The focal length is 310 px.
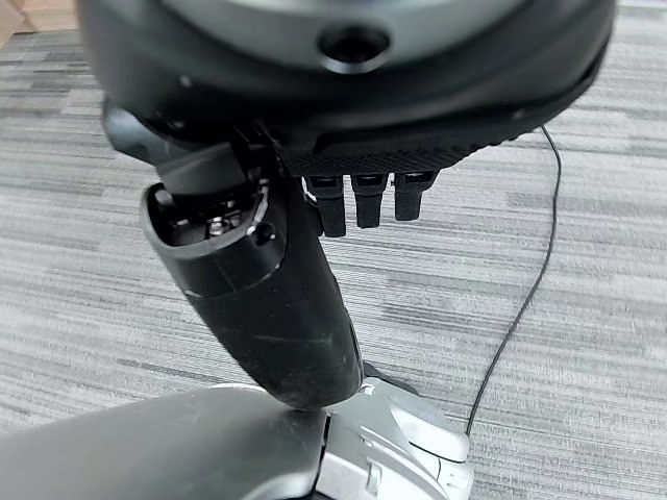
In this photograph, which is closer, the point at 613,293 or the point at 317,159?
the point at 317,159

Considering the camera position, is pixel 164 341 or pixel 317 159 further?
pixel 164 341

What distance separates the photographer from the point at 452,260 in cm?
60.3

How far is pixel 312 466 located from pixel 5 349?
0.930 meters

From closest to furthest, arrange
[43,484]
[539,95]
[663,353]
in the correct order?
1. [539,95]
2. [43,484]
3. [663,353]

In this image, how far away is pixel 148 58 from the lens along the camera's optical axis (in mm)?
46

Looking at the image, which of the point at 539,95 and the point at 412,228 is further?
the point at 412,228

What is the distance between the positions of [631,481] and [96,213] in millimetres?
1166

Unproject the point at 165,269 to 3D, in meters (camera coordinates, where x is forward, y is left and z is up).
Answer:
(0.687, 0.367, -0.021)

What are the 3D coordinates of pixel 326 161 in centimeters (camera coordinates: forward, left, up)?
(7.1, 0.1, 2.2)

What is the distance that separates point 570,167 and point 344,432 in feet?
2.280

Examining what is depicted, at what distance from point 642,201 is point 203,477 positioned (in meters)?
0.791

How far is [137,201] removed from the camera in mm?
745

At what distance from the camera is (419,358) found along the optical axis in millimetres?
569

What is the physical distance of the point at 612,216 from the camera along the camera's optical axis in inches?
22.70

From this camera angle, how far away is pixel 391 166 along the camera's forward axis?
0.248 feet

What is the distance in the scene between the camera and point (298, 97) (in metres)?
0.050

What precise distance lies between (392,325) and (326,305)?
519mm

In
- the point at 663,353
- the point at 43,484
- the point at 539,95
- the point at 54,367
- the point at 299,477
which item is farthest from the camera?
the point at 54,367

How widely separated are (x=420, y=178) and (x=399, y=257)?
1.729 ft

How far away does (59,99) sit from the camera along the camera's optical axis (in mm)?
897

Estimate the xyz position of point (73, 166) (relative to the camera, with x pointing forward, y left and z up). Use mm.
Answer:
(813, 673, 242)

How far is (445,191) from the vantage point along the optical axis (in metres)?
0.640
